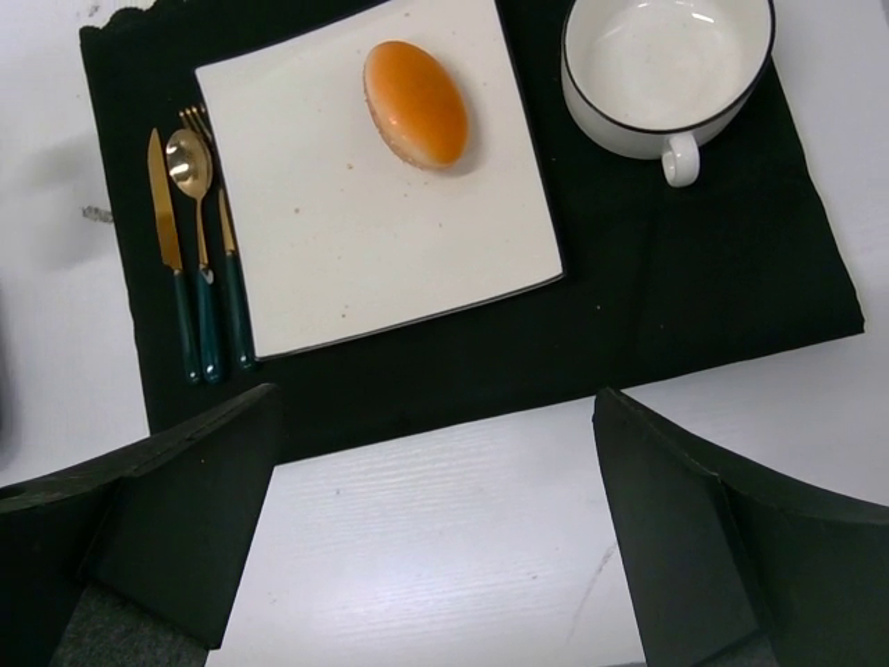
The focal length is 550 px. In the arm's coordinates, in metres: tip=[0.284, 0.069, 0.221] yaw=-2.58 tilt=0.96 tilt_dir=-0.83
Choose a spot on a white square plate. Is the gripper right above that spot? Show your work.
White square plate: pixel (375, 235)
Going straight down, the gripper lands at: (527, 380)
Gap right in the picture: about -0.099 m
Gap up in the picture: about 0.094 m
Picture right, in the arm's axes = (cos(yaw), sin(yaw)) = (cos(-2.58), sin(-2.58)) = (-0.846, -0.533)
Picture up, in the arm's axes = (-sin(yaw), cos(yaw)) = (0.533, -0.846)
Move = gap right * picture right + gap up * picture up = -0.099 * (-0.846, -0.533) + 0.094 * (0.533, -0.846) = (0.134, -0.027) m
Goal = tip + move = (0.284, 0.069) + (0.134, -0.027) = (0.418, 0.042) m
Length of the move = sqrt(0.134^2 + (-0.027)^2) = 0.137 m
Lined up (within 0.02 m)? 0.137 >= 0.02, so no
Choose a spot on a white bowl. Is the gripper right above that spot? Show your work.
White bowl: pixel (667, 61)
Going straight down, the gripper lands at: (527, 380)
Gap right in the picture: about 0.084 m
Gap up in the picture: about 0.188 m
Picture right, in the arm's axes = (cos(yaw), sin(yaw)) = (cos(-2.58), sin(-2.58)) = (-0.846, -0.533)
Picture up, in the arm's axes = (-sin(yaw), cos(yaw)) = (0.533, -0.846)
Move = gap right * picture right + gap up * picture up = 0.084 * (-0.846, -0.533) + 0.188 * (0.533, -0.846) = (0.029, -0.204) m
Goal = tip + move = (0.284, 0.069) + (0.029, -0.204) = (0.313, -0.135) m
Length of the move = sqrt(0.029^2 + (-0.204)^2) = 0.206 m
Lined up (within 0.02 m)? 0.206 >= 0.02, so no
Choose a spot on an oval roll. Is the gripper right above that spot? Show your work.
Oval roll: pixel (417, 103)
Going straight down, the gripper lands at: (527, 380)
Gap right in the picture: about -0.056 m
Gap up in the picture: about 0.159 m
Picture right, in the arm's axes = (cos(yaw), sin(yaw)) = (cos(-2.58), sin(-2.58)) = (-0.846, -0.533)
Picture up, in the arm's axes = (-sin(yaw), cos(yaw)) = (0.533, -0.846)
Move = gap right * picture right + gap up * picture up = -0.056 * (-0.846, -0.533) + 0.159 * (0.533, -0.846) = (0.132, -0.105) m
Goal = tip + move = (0.284, 0.069) + (0.132, -0.105) = (0.416, -0.036) m
Length of the move = sqrt(0.132^2 + (-0.105)^2) = 0.169 m
Lined up (within 0.02 m)? 0.169 >= 0.02, so no
